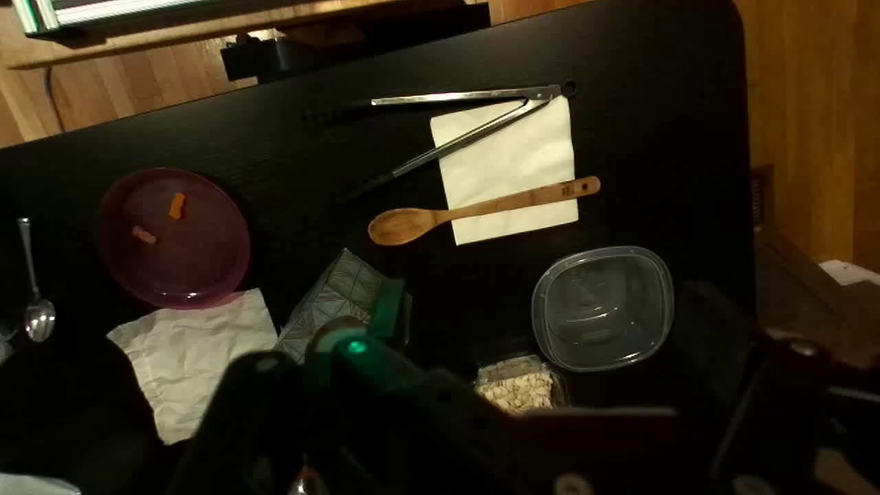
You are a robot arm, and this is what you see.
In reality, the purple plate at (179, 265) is 7.4 inches wide.
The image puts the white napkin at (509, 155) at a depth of 25.1 inches.
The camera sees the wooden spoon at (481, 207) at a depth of 25.8 inches.
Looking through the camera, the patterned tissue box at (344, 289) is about 22.0 inches away.
